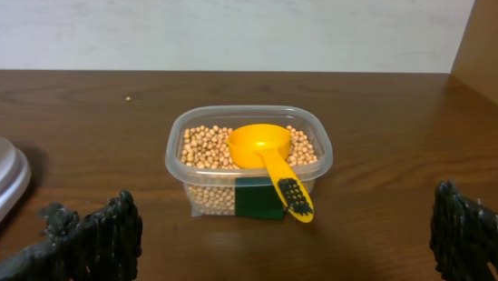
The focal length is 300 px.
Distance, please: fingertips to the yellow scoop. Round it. 22 cm
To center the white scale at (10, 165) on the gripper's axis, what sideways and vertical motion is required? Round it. 27 cm left / 9 cm down
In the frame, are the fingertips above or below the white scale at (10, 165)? below
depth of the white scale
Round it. 29 cm
